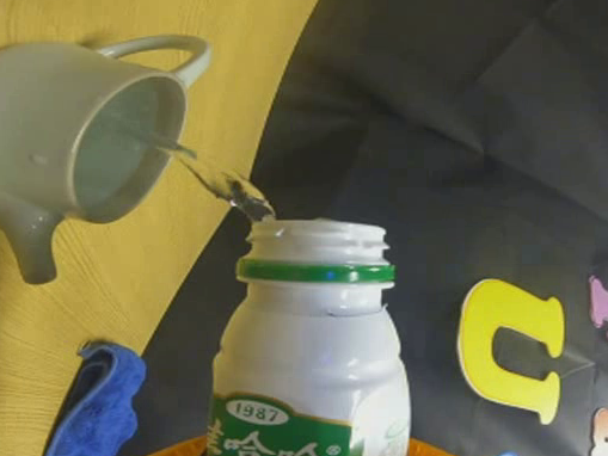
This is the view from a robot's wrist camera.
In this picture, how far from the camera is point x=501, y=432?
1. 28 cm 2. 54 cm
2. 54 cm

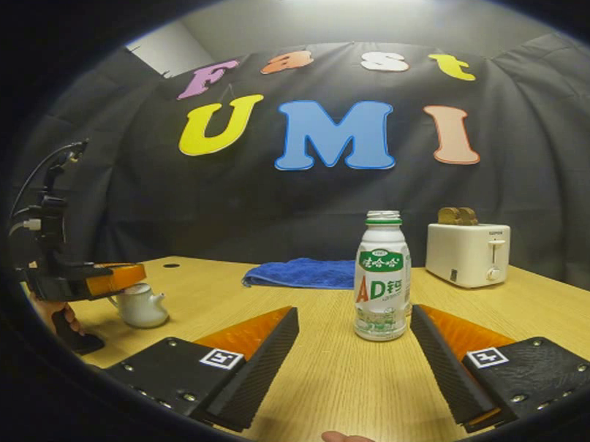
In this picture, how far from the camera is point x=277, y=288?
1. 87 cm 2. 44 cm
2. 44 cm

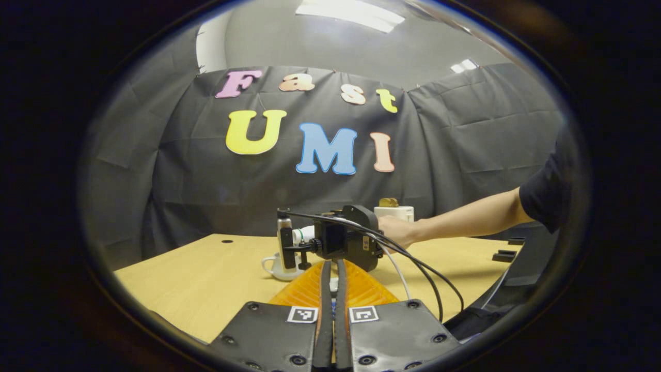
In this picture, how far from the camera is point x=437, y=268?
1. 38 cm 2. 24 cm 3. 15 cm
1. 38 cm

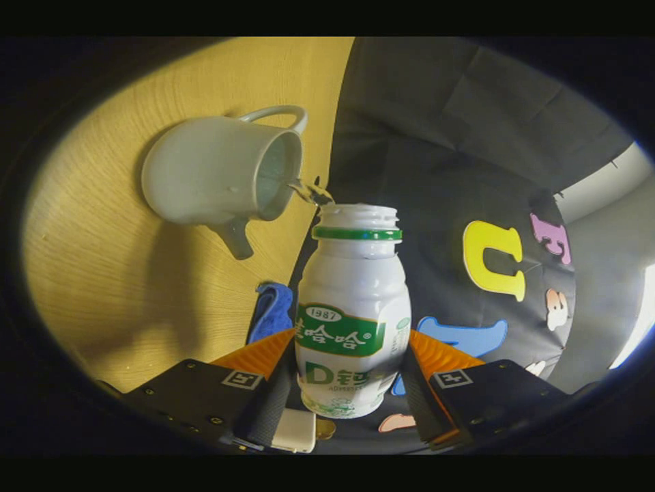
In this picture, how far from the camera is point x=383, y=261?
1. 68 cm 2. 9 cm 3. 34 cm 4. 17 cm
2. 9 cm

